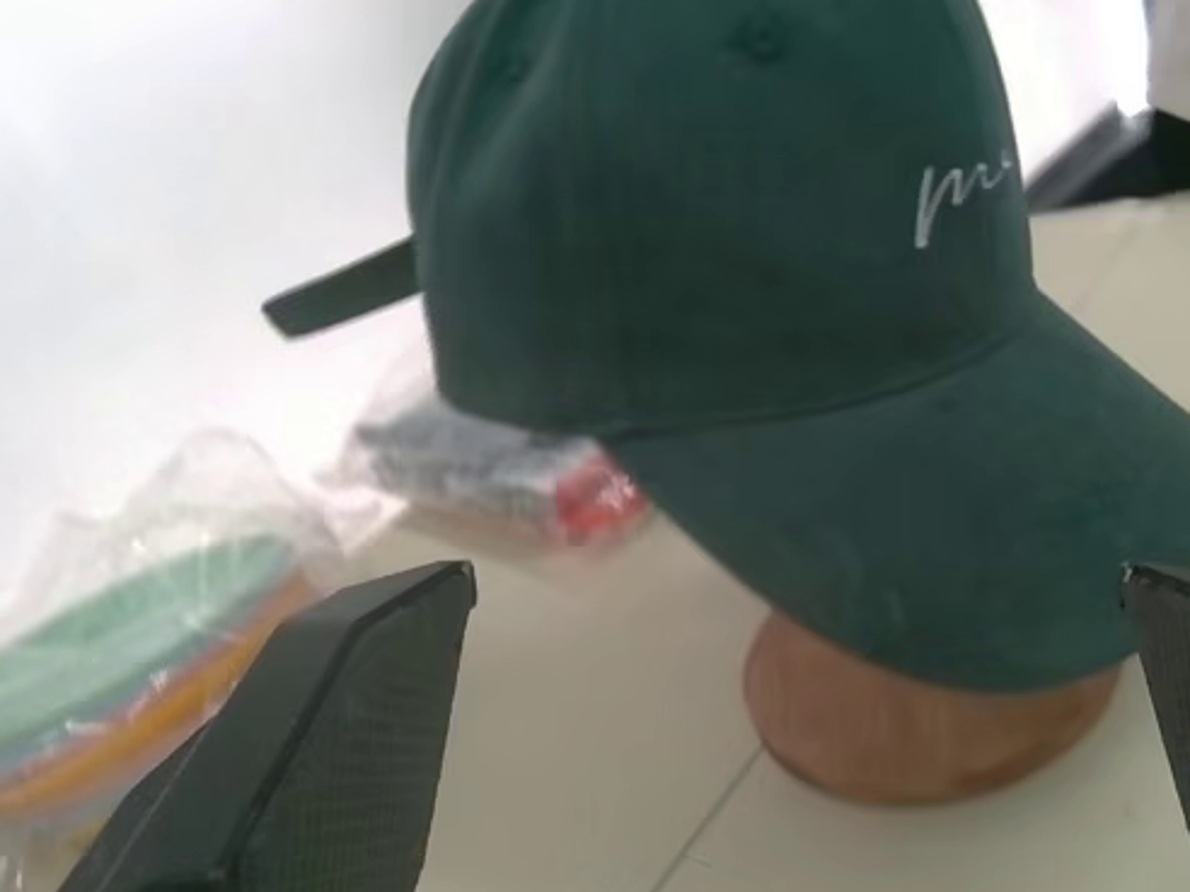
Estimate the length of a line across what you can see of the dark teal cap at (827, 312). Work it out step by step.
Real size ≈ 13.3 cm
Edges: (697, 538), (989, 34)
Size in the image = √((989 − 697)² + (538 − 34)²) = 582 px
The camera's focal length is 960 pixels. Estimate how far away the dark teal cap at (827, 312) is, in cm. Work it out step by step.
Distance from the camera = focal length × real size ÷ size in the image = 960 × 13.3 ÷ 582 = 21.9 cm
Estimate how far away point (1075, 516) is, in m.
0.218
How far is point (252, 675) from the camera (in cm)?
7.2
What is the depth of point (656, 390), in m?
0.221
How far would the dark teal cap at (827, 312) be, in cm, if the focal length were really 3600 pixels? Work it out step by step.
Distance from the camera = focal length × real size ÷ size in the image = 3600 × 13.3 ÷ 582 = 82.3 cm
